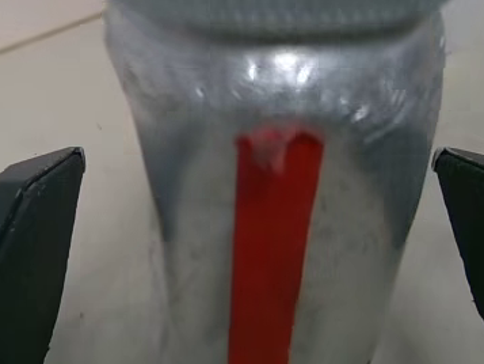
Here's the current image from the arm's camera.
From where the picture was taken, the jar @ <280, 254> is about 3 in away.
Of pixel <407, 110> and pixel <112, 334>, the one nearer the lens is pixel <407, 110>.
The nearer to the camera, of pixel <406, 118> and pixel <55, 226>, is pixel <406, 118>.
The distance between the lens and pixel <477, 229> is 4 in.
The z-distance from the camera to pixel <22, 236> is 3 in.
